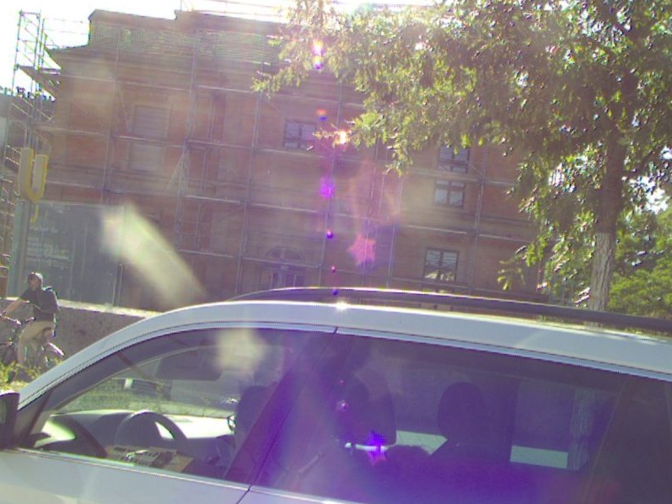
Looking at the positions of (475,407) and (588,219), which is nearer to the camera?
(475,407)

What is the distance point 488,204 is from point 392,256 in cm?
473

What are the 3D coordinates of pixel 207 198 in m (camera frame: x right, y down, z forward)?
(-4.84, -1.91, 31.99)

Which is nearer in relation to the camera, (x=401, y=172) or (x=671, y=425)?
(x=671, y=425)

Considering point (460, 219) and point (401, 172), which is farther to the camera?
point (460, 219)

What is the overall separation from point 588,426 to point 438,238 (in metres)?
31.9

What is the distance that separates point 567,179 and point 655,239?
711 mm

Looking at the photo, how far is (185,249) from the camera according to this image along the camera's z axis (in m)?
31.8

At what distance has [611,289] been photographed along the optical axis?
4.77m

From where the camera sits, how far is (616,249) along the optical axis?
4.77 m

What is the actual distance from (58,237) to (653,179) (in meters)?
22.1

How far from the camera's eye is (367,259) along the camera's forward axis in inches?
1319

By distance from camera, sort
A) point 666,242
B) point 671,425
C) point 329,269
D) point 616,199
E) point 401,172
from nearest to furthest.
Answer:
1. point 671,425
2. point 616,199
3. point 666,242
4. point 401,172
5. point 329,269

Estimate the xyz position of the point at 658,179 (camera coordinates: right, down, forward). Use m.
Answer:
(1.93, -0.41, 5.08)

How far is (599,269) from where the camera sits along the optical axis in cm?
555

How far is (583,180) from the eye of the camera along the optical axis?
5189 mm

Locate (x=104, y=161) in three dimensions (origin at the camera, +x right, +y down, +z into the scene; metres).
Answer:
(-9.26, -3.42, 34.05)

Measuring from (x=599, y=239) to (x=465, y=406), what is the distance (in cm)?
319

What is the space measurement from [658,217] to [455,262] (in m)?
28.2

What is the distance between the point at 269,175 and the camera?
3303 cm

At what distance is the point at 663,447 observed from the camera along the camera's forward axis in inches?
66.4

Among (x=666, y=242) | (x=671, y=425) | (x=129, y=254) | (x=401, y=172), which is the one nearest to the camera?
(x=671, y=425)

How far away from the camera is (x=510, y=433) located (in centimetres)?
182
